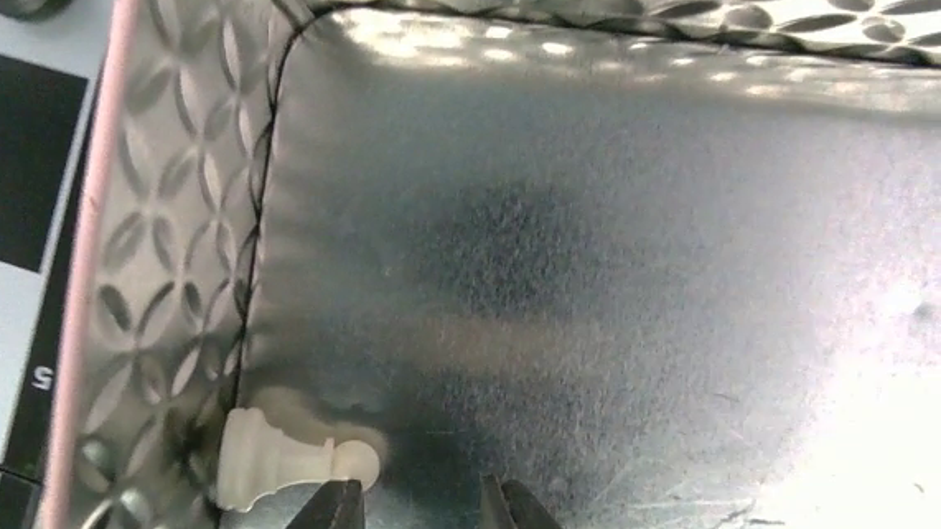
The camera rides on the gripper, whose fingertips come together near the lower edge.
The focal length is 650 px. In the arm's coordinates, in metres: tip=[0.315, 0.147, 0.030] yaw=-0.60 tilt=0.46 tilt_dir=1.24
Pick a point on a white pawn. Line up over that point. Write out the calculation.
White pawn: at (274, 454)
Spot straight below the gripper: (430, 494)
Gap right in the picture ≈ -0.025 m
Gap up in the picture ≈ 0.007 m
Picture right, in the arm's axes = (cos(yaw), sin(yaw)) = (cos(-0.60), sin(-0.60)) = (0.825, -0.565)
Picture up, in the arm's axes = (-sin(yaw), cos(yaw)) = (0.565, 0.825)
Move = gap right · picture right + gap up · picture up = -0.025 · (0.825, -0.565) + 0.007 · (0.565, 0.825) = (-0.017, 0.020) m
Target = tip + move = (0.315, 0.147) + (-0.017, 0.020) = (0.298, 0.167) m
Length of the move = √((-0.017)² + 0.020²) = 0.026 m
Lined up to begin with (within 0.02 m)? 0.026 ≥ 0.02, so no
